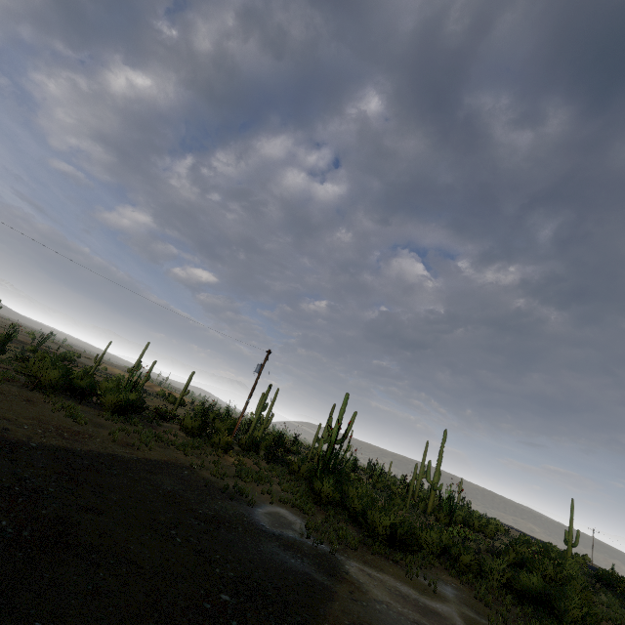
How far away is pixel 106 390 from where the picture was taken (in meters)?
20.8

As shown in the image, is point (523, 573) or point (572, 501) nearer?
point (523, 573)

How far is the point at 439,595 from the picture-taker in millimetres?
11367

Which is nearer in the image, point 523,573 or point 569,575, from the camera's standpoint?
point 523,573

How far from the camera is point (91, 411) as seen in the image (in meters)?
17.6

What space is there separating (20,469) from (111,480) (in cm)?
228

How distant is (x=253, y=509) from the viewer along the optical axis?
1238 cm

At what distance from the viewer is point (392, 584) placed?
10.4 m

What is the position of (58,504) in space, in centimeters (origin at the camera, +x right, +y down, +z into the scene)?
(-526, 397, 646)

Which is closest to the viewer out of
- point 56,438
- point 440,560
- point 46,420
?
point 56,438

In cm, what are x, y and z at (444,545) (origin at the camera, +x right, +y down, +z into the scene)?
(716, 1260, 1691)

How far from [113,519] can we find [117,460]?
509 centimetres

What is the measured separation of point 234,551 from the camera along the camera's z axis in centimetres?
789

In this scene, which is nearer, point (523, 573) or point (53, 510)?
point (53, 510)

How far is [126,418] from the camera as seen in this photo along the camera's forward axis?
19719mm

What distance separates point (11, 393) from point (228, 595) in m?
14.9

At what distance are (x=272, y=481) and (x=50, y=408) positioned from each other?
1189cm

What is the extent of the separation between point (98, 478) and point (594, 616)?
18.9 metres

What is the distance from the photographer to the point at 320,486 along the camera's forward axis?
18.4m

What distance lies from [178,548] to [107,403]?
47.7 ft

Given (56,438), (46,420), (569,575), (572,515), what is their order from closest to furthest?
1. (56,438)
2. (46,420)
3. (569,575)
4. (572,515)

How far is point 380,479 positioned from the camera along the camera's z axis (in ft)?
189

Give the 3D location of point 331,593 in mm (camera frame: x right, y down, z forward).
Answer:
(478, 7054, 7852)
